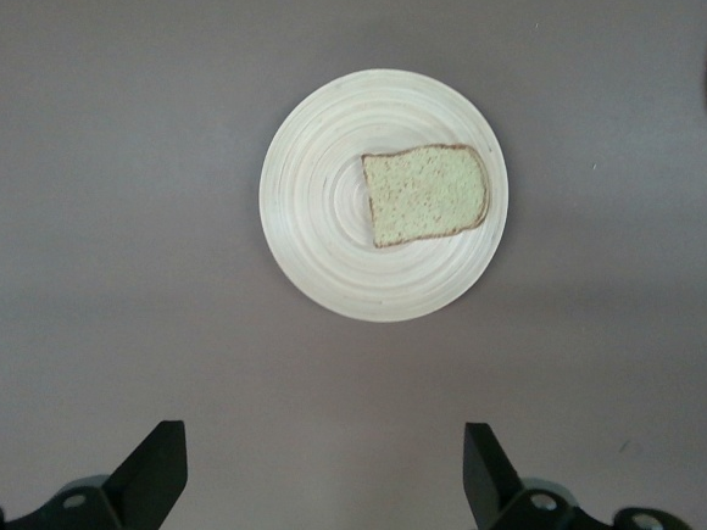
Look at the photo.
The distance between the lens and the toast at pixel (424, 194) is 57 centimetres.
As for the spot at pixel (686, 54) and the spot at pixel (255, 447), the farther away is the spot at pixel (255, 447).
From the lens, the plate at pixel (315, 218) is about 61 centimetres away.
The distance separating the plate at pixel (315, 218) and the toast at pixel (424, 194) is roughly 14 centimetres.
